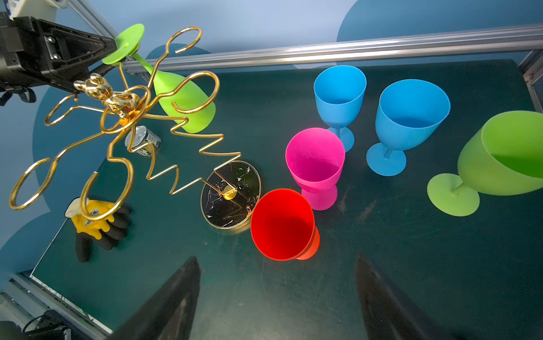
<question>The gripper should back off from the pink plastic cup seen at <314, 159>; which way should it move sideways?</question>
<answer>left</answer>
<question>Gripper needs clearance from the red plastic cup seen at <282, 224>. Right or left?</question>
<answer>left</answer>
